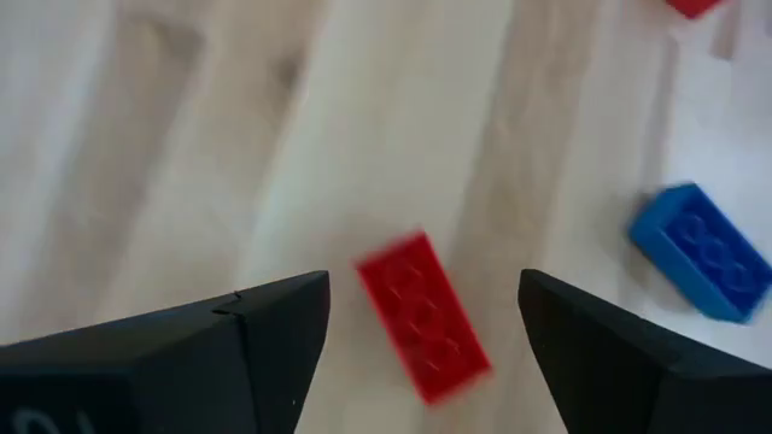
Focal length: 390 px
With the gripper opened to 0.02 meters, will the red block fit between the fingers? Reply YES or NO. NO
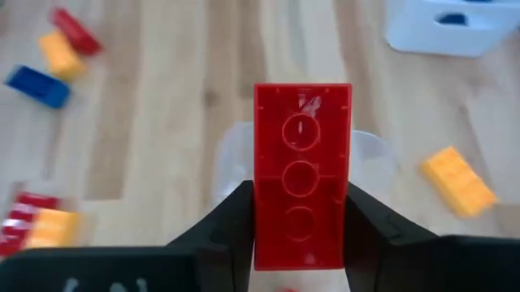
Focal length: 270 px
With the gripper opened to 0.02 meters, will the small red studded plastic brick fit between the fingers? Reply YES or NO. NO
